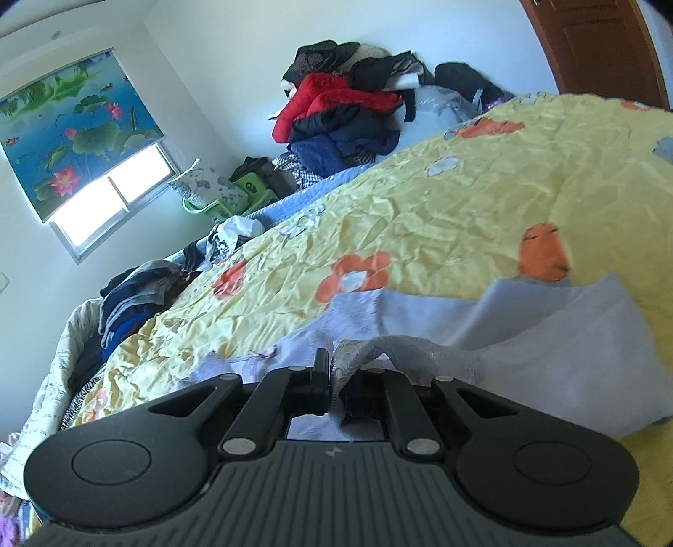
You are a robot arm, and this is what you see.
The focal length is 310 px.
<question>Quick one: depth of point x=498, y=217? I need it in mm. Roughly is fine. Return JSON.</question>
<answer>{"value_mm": 286}</answer>
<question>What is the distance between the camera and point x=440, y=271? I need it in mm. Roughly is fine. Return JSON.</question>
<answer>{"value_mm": 277}</answer>
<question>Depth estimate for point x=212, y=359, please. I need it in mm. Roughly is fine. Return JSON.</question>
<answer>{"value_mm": 350}</answer>
